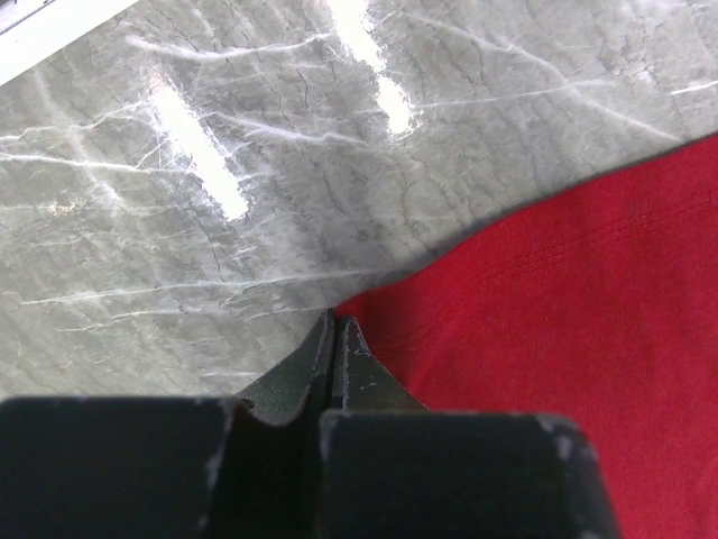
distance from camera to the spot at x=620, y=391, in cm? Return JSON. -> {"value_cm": 16.9}
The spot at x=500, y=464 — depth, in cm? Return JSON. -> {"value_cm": 3.1}
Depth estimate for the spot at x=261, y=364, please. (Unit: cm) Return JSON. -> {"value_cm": 15.9}
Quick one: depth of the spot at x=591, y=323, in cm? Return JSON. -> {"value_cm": 15.7}
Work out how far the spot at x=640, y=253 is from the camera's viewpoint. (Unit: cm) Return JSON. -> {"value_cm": 14.9}
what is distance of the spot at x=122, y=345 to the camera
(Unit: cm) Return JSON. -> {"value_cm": 15.3}
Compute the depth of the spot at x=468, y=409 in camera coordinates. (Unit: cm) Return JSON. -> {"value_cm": 16.6}
